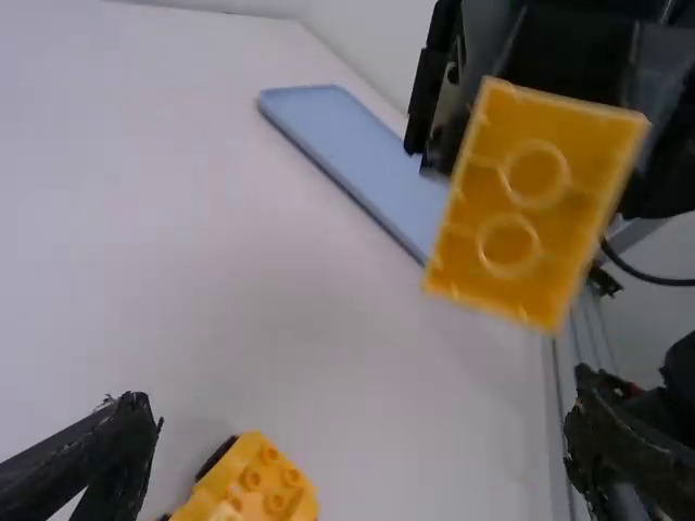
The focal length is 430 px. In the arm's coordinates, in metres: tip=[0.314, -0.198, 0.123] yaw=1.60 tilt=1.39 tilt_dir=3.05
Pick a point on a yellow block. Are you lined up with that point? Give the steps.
Yellow block: at (546, 160)
Going straight down, the gripper lands: below the picture
Gap right in the picture ≈ 0.006 m
Gap up in the picture ≈ 0.029 m
Picture right, in the arm's axes = (cos(yaw), sin(yaw)) = (cos(1.60), sin(1.60)) = (-0.029, 1.000)
Picture up, in the arm's axes = (-sin(yaw), cos(yaw)) = (-1.000, -0.029)
Move = gap right × picture right + gap up × picture up = 0.006 × (-0.029, 1.000) + 0.029 × (-1.000, -0.029) = (-0.029, 0.005) m
Target = tip + move = (0.314, -0.198) + (-0.029, 0.005) = (0.285, -0.193) m
Distance to move = √((-0.029)² + 0.005²) = 0.029 m
Lined up (within 0.02 m)? 0.029 ≥ 0.02, so no
